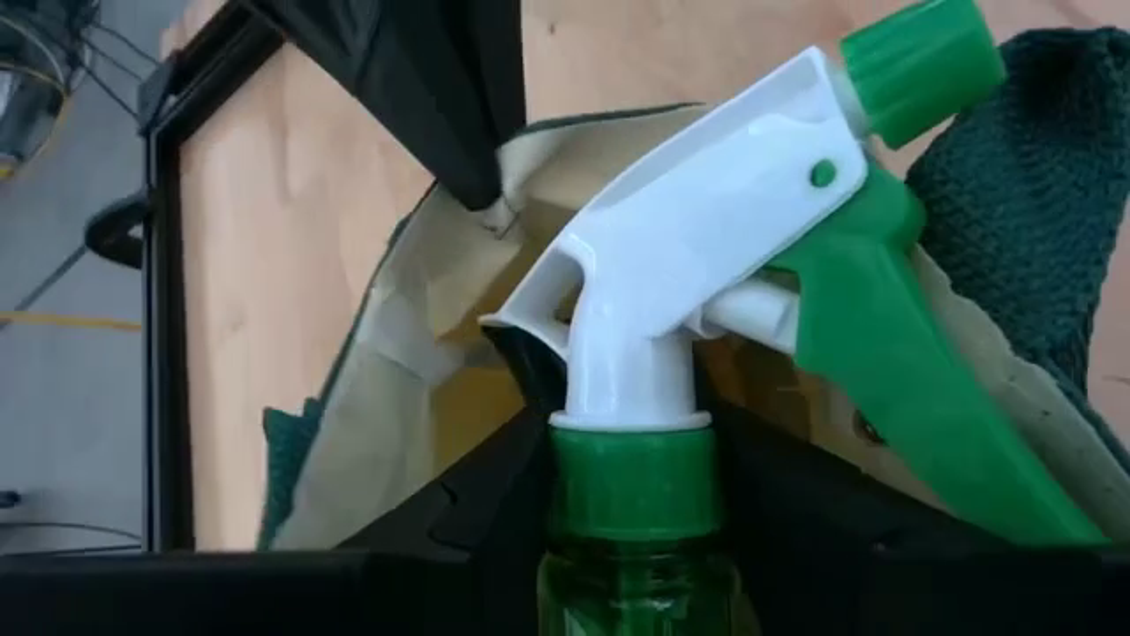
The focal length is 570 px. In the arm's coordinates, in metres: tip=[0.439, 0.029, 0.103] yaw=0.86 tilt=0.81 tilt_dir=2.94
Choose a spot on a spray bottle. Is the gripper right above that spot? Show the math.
Spray bottle: pixel (742, 232)
Where the gripper would land: (622, 423)
Offset right in the image ≈ 0.029 m
Offset up in the image ≈ 0.023 m
Image right, in the arm's axes = (cos(yaw), sin(yaw)) = (cos(0.86), sin(0.86)) = (0.652, 0.758)
Image up, in the arm's axes = (-sin(yaw), cos(yaw)) = (-0.758, 0.652)
Move = offset right × image right + offset up × image up = 0.029 × (0.652, 0.758) + 0.023 × (-0.758, 0.652) = (0.001, 0.037) m
Goal = tip + move = (0.439, 0.029) + (0.001, 0.037) = (0.440, 0.066) m
Distance to move = √(0.001² + 0.037²) = 0.037 m
Lined up (within 0.02 m)? 0.037 ≥ 0.02, so no
